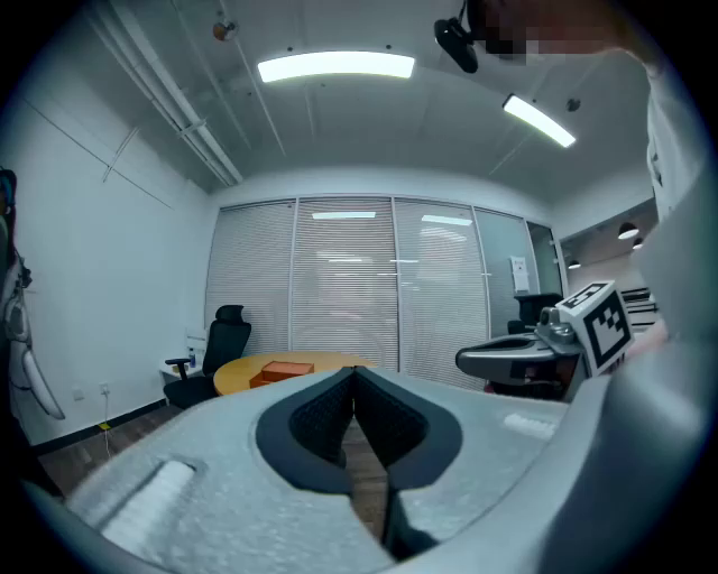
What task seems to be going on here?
Someone seems to be handling or setting up hand-held grippers, though no object is being gripped yet.

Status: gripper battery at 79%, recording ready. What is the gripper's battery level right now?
79%

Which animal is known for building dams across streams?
Beavers are known for building dams across streams.

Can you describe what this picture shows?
A fisheye view past a gripper's dark jaws shows an office room with a round wooden table, black chairs, glass partitions with blinds, and a second device carrying a black-and-white marker cube on the right.

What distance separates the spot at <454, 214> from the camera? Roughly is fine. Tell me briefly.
That's 6 feet.

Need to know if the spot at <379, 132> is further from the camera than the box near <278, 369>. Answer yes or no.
yes

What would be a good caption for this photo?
A gripper's-eye view of an office meeting room with blinds and bright ceiling lights.

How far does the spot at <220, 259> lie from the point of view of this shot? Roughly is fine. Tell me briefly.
Depth: 6 feet.

